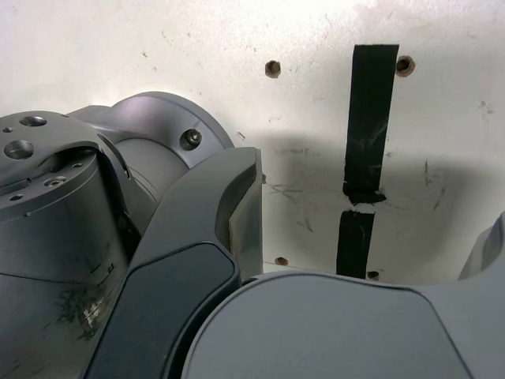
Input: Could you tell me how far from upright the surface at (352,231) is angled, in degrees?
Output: 90
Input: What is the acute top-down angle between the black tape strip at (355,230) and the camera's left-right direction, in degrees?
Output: 86
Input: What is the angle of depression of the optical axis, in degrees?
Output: 55
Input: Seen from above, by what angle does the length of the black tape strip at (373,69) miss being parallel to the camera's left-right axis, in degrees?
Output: 83
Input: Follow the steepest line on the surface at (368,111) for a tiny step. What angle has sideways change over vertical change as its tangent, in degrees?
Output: 90
